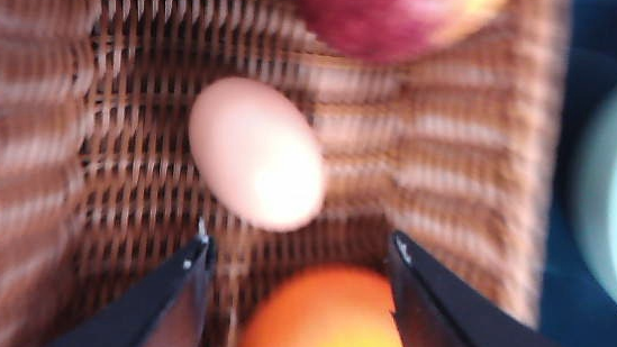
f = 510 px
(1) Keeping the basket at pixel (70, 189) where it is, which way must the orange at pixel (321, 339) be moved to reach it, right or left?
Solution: left
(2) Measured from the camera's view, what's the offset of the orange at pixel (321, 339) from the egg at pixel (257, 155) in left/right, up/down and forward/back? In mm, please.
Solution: 22 to the right / 61 down / 4 back
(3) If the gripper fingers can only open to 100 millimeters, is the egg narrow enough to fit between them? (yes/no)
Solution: yes
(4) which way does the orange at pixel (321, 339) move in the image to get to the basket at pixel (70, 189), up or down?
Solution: up
